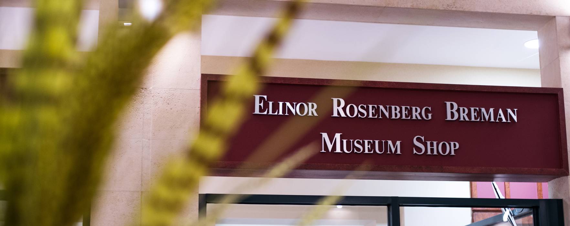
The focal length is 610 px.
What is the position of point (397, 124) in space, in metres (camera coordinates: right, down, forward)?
(0.81, 0.08, 4.39)

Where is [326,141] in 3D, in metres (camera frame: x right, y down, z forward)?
(0.29, 0.21, 4.31)

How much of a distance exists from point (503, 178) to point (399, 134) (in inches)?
36.2

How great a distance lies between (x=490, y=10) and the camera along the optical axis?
4.61 meters

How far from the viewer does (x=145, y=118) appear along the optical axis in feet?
13.7

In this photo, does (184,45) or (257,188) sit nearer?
(257,188)

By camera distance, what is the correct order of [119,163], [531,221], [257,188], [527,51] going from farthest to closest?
[527,51], [531,221], [119,163], [257,188]

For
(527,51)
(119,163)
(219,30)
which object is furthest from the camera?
(527,51)

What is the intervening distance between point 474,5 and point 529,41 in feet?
7.70

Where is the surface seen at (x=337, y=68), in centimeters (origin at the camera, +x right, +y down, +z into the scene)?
(60, -51, 689)

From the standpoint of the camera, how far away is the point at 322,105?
0.75 feet

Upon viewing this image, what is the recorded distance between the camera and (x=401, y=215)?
529 cm

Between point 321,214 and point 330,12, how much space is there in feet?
14.6

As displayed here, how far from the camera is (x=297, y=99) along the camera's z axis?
4.32m

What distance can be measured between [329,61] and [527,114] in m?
2.77

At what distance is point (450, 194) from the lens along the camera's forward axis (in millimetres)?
6984

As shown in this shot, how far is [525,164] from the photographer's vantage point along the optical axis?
444cm

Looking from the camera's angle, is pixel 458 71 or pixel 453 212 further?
pixel 458 71

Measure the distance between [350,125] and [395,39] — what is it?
164 inches

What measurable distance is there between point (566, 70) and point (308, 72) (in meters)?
2.93

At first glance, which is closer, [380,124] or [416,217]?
[380,124]

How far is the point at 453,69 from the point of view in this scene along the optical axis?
23.9 feet

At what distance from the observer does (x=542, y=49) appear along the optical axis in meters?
4.82
